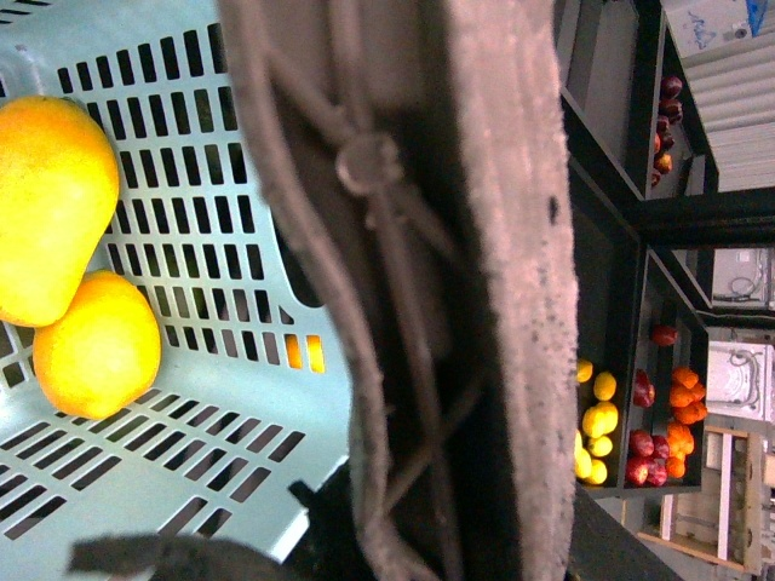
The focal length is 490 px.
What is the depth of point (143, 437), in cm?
26.3
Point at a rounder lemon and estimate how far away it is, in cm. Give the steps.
Location: (97, 346)
Edges: (62, 317), (145, 392)
Size in pixels = √((145 − 62)² + (392 − 317)²) = 112 px
Real size ≈ 6.0 cm
Depth = focal length × real size / size in pixels = 490 × 6.0 / 112 = 26.2 cm
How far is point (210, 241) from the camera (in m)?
0.268
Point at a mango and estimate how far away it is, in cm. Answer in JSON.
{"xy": [49, 207], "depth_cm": 21.9}
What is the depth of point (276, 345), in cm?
28.0
